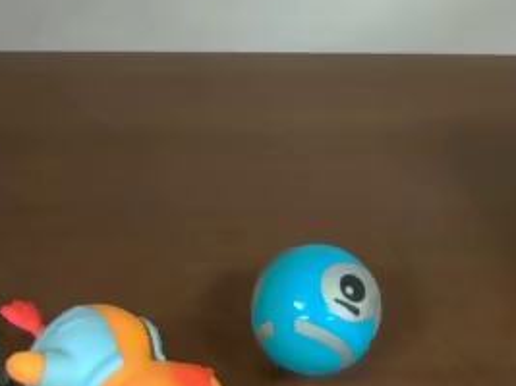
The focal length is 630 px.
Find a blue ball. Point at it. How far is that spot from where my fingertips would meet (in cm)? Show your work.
Where the fingertips would meet: pixel (304, 354), depth ~ 9.5 cm
Blue ball: pixel (315, 315), depth ~ 25.9 cm
Ahead = object depth - fingertip depth = 25.9 - 9.5 = 16.4 cm
Right of the fingertips ~ 0.3 cm
Down from the fingertips ~ 4.2 cm
Total distance = sqrt(ahead**2 + right**2 + down**2) = sqrt(16.4**2 + 0.3**2 + 4.2**2) = 16.9 cm
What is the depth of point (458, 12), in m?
0.60
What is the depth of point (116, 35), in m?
0.61
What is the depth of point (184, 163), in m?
0.45
